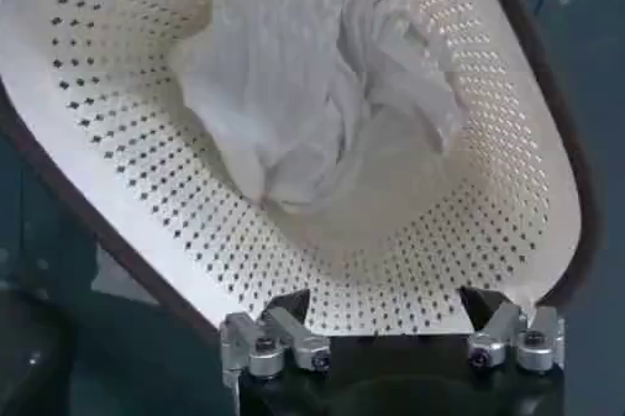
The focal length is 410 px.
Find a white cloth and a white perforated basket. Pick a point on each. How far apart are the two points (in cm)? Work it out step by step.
White cloth: at (314, 82), depth ≈ 33.4 cm
White perforated basket: at (467, 221), depth ≈ 37.3 cm
Difference in the image plane ≈ 17.8 cm
Depth difference = 37.3 - 33.4 = 3.9 cm
Distance = √(difference in the image plane² + depth difference²) = √(17.8² + 3.9²) = 18.2 cm
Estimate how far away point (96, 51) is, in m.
0.27
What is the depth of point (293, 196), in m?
0.38
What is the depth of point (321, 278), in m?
0.40
